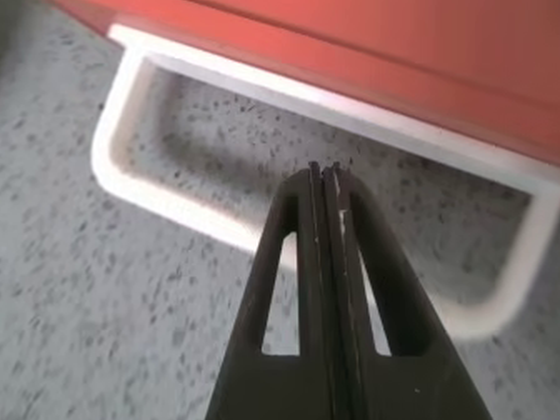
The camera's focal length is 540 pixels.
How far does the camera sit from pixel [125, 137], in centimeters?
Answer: Roughly 19.4 cm from the viewpoint.
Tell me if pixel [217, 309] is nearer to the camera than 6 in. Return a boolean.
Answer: false
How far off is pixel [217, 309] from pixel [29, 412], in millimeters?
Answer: Somewhere around 101 mm.
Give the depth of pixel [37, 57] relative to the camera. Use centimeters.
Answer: 25.0 cm or so.
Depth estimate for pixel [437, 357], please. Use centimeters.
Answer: It's 8.3 cm away.
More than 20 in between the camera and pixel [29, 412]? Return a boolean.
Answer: false
